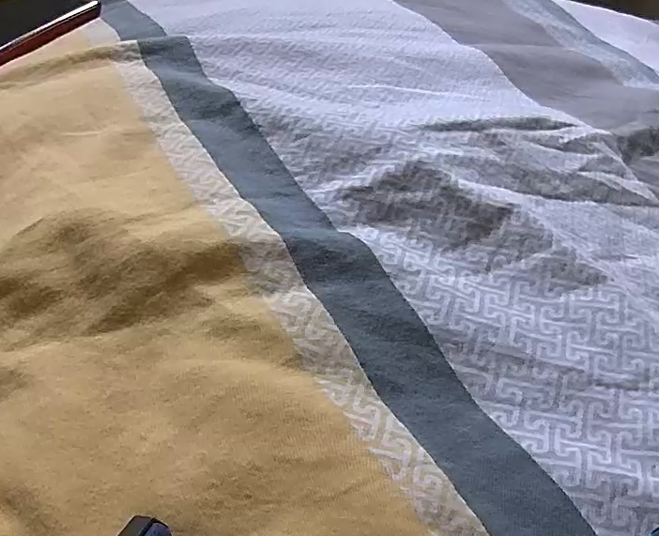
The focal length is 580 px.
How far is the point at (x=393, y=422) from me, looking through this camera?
~5.4 inches
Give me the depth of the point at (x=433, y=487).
~4.9 inches
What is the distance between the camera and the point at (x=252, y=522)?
~4.4 inches
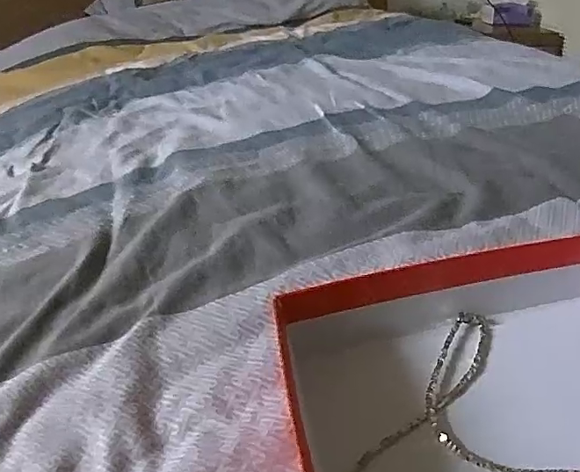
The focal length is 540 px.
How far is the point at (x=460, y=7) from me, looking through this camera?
~72.2 inches
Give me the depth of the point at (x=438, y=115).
~20.6 inches
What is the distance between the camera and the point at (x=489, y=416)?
~7.8 inches
